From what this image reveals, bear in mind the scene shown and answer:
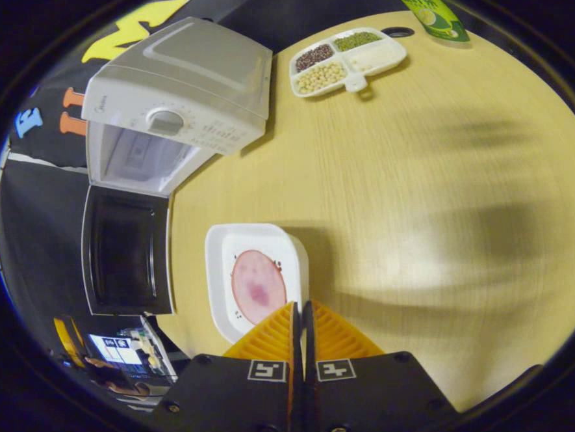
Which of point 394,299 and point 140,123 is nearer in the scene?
point 394,299

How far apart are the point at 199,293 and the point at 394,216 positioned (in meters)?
0.35

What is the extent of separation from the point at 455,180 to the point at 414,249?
0.06 m

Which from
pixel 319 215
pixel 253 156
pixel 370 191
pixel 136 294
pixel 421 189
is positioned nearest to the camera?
pixel 421 189

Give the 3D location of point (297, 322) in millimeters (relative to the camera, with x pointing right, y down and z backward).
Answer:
(6, 75, -113)

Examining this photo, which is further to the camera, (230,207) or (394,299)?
(230,207)

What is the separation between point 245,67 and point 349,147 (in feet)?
0.73

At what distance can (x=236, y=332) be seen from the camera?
20.6cm

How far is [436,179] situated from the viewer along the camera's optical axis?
0.12 metres

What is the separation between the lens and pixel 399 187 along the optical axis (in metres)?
0.14

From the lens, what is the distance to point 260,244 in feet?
0.63

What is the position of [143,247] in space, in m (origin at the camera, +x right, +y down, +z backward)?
(-0.368, 0.088, -0.431)

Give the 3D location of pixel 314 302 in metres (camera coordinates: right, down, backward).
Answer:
(0.019, 0.068, -0.132)

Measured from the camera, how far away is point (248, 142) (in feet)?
0.81

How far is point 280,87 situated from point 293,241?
26.7 cm

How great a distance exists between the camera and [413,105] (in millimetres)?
127

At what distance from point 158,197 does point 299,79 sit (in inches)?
18.42

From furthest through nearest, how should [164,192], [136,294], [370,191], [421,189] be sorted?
[164,192]
[136,294]
[370,191]
[421,189]

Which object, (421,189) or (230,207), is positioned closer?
(421,189)

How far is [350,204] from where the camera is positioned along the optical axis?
0.532 ft

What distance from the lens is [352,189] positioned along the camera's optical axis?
0.533ft

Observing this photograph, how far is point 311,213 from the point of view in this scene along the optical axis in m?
0.19

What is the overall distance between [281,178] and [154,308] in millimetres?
488
